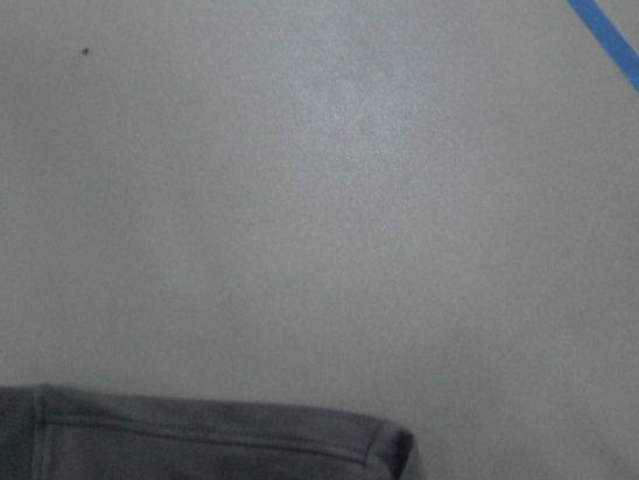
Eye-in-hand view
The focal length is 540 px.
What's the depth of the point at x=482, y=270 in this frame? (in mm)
212 mm
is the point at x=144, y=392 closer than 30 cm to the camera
yep
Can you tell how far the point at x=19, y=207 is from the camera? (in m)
0.249 m
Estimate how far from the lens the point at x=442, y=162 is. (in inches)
9.0 in
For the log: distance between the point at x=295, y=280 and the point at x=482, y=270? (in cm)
7.5 cm
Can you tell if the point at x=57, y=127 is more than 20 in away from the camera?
nope
